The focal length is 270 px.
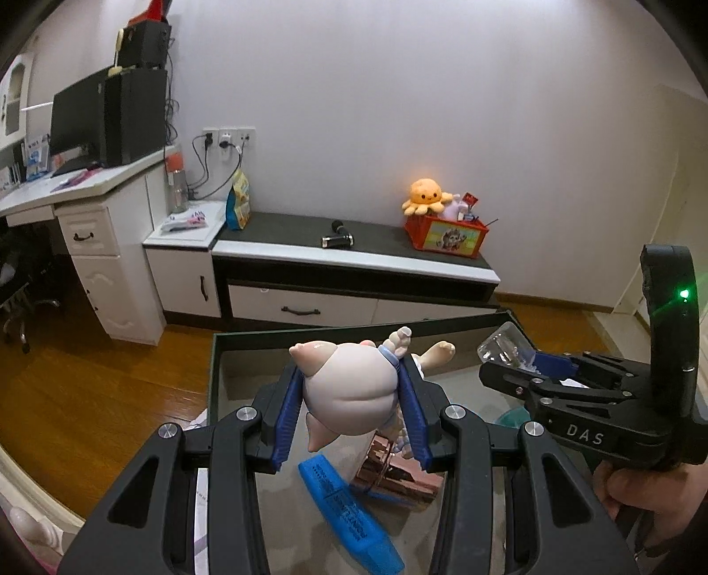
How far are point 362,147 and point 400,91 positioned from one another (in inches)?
11.84

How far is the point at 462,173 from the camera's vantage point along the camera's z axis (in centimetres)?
111.9

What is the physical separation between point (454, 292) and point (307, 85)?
104.7 centimetres

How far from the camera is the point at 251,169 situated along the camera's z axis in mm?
1044

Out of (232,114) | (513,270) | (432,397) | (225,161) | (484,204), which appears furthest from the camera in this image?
(513,270)

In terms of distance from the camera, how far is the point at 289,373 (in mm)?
99

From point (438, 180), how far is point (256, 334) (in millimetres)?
1201

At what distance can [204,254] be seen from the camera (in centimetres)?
86.4

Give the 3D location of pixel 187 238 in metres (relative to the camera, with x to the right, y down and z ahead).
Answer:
(-0.573, -0.188, 0.849)

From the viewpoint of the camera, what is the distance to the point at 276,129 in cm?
95.2

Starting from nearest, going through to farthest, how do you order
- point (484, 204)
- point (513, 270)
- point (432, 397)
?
point (432, 397), point (484, 204), point (513, 270)

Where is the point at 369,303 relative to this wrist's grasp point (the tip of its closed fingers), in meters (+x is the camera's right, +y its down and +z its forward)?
(0.087, 0.013, 0.933)

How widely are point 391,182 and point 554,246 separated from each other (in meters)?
1.203

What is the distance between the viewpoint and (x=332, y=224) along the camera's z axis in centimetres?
111.6

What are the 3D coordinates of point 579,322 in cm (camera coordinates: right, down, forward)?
(193.3, 26.2, 165.7)

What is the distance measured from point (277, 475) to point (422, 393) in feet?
0.443

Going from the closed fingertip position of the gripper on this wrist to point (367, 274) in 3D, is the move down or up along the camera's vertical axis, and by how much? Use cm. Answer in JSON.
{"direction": "up", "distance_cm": 9.6}

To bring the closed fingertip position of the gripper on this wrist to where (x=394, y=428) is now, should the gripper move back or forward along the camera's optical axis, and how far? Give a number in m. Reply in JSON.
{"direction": "back", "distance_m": 0.025}

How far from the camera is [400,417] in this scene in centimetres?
10.8

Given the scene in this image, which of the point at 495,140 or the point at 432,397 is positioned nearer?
the point at 432,397

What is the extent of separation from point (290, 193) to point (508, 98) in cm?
113.8

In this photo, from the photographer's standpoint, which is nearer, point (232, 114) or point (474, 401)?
point (474, 401)

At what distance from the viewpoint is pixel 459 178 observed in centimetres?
113.7

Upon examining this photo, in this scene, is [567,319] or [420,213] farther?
[567,319]

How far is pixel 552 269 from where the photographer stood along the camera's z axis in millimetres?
1509

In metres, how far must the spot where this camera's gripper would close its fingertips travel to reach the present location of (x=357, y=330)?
0.076

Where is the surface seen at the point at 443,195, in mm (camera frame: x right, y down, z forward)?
(399, -395, 1036)
